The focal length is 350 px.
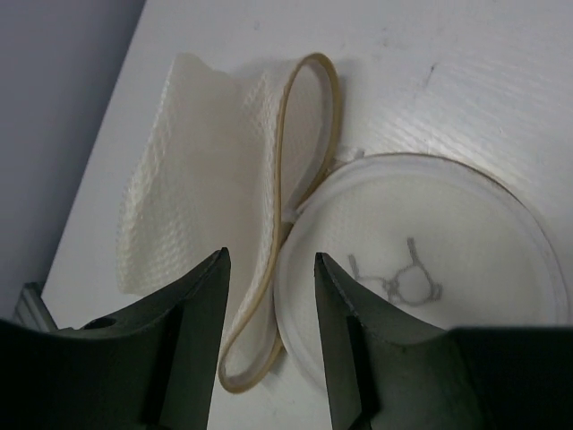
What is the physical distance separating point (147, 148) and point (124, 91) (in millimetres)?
249

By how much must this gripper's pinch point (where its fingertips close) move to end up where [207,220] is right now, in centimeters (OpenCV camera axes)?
(-3.8, -1.6, 4.7)

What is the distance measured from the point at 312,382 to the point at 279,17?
259mm

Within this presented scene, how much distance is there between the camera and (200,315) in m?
0.101

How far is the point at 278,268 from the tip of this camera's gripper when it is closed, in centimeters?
9.0

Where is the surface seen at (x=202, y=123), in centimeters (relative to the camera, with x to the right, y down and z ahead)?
(-4.5, -5.1, 19.1)

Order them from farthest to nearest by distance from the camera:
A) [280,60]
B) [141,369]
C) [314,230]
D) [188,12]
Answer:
[188,12] → [280,60] → [314,230] → [141,369]

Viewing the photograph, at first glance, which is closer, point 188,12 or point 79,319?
point 188,12

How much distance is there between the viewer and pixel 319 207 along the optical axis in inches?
8.86

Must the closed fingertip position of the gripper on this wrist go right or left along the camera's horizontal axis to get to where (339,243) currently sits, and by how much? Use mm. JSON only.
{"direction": "right", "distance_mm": 40}

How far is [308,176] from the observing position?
0.760ft

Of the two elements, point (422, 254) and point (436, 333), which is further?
point (422, 254)

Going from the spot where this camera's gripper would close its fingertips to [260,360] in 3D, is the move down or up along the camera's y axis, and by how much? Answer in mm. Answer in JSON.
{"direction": "down", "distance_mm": 83}

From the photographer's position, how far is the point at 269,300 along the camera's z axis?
238 mm

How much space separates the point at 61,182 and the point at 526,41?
0.482m

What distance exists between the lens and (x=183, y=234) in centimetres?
18.6

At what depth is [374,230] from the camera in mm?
208

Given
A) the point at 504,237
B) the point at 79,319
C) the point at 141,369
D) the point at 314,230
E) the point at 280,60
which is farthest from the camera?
the point at 79,319

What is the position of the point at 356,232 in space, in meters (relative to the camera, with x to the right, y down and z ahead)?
(0.044, 0.009, 0.214)

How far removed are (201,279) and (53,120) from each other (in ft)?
1.271

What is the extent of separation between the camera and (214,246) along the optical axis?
200mm

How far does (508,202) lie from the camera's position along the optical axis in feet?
0.570

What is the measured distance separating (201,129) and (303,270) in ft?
0.355

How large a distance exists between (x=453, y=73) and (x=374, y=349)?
7.55 inches

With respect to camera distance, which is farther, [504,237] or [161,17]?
[161,17]

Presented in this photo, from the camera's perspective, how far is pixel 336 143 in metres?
0.231

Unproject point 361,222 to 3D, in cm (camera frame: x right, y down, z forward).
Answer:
(4.6, 0.3, 21.2)
